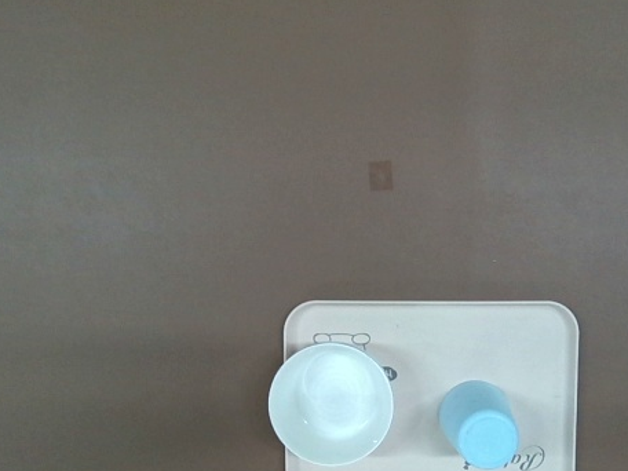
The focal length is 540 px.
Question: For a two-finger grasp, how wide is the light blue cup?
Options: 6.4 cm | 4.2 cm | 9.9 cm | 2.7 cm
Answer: 6.4 cm

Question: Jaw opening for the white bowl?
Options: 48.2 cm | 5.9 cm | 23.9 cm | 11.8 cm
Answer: 11.8 cm

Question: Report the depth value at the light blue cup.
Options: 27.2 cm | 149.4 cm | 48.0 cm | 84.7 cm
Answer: 48.0 cm

